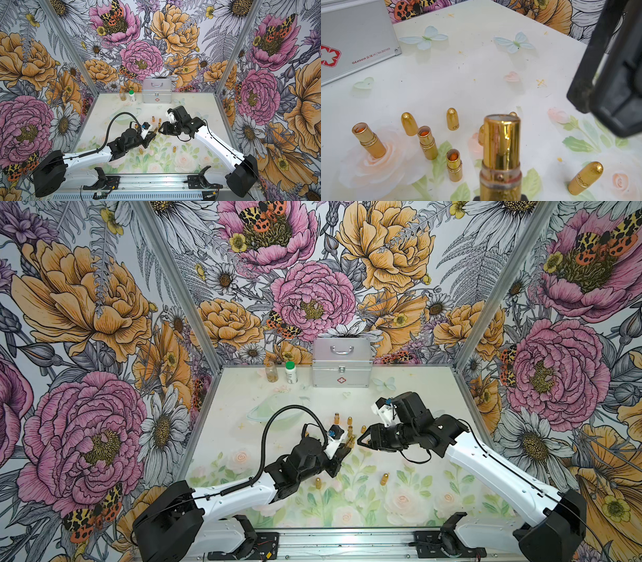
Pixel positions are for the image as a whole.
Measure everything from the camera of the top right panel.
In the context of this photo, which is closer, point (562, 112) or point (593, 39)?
point (593, 39)

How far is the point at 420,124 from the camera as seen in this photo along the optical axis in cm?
31.9

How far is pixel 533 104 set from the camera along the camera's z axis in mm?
353

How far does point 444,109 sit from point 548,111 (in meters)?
0.205

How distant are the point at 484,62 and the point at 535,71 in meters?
0.128

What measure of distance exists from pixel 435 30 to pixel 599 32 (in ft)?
1.630

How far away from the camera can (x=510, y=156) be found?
0.255ft

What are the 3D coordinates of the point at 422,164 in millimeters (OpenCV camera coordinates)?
(-87, 90, 271)

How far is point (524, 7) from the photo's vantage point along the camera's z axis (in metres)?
0.692

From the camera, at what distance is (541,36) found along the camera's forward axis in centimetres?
53.8

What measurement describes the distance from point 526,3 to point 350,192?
72.2cm

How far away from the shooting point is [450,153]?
0.722ft

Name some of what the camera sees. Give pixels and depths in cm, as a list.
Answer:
- round gold lipstick tube (500, 145): 7.7 cm
- silver aluminium case (325, 45): 34.1 cm

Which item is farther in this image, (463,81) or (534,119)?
(463,81)

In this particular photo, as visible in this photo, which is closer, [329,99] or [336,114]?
[336,114]

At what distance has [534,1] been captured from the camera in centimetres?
65.0

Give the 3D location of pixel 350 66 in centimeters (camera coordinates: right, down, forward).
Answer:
(-25.7, -6.3, 38.5)

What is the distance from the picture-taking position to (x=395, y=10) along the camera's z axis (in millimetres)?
572
